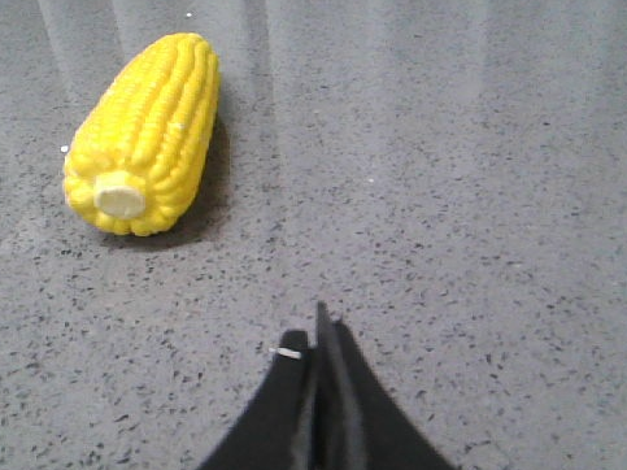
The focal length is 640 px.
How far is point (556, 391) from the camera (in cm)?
18.2
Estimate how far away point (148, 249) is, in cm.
25.0
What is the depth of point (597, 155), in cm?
29.5
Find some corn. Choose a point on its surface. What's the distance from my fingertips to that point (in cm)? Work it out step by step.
Where the fingertips would meet: pixel (324, 377), depth ~ 11.7 cm
Corn: pixel (134, 164), depth ~ 23.0 cm
Ahead = object depth - fingertip depth = 23.0 - 11.7 = 11.3 cm
Right of the fingertips ~ -6.5 cm
Down from the fingertips ~ -4.5 cm
Straight-line distance = sqrt(ahead**2 + right**2 + down**2) = sqrt(11.3**2 + (-6.5)**2 + (-4.5)**2) = 13.8 cm
